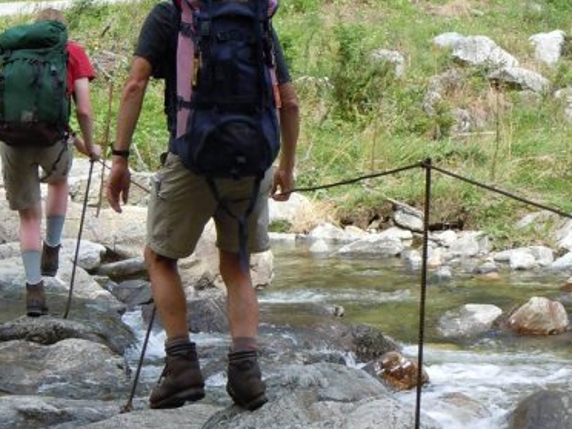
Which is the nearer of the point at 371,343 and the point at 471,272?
the point at 371,343

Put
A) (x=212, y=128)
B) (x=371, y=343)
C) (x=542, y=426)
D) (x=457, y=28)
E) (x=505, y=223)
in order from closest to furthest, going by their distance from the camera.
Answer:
(x=212, y=128) → (x=542, y=426) → (x=371, y=343) → (x=505, y=223) → (x=457, y=28)

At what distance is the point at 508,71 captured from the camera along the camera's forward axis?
1854 centimetres

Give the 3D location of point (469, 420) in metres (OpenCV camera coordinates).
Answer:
(0.92, 1.03, 6.38)

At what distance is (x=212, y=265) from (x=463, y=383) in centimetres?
307

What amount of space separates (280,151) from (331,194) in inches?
314

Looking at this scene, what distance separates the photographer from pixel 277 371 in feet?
21.6

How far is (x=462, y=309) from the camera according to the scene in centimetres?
892

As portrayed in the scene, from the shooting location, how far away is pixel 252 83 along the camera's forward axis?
4932 mm

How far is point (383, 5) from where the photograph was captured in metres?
23.8

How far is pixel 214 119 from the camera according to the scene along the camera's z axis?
4.95 metres

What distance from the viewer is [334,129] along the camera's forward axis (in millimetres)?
15770

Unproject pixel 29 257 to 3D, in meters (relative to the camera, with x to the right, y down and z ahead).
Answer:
(-1.64, 0.28, 7.96)

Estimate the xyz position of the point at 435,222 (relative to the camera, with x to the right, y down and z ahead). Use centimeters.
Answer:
(149, 8, 1265)

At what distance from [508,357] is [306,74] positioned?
33.3 ft

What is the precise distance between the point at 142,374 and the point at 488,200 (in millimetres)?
6308

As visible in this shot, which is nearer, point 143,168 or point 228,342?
point 228,342

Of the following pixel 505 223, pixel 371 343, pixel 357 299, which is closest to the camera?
pixel 371 343

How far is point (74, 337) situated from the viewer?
743cm

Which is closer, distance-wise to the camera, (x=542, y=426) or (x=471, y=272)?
(x=542, y=426)

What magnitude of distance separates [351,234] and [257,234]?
7.15 meters

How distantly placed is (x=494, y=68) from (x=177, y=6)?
13970 millimetres

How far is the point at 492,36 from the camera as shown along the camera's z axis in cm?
2148
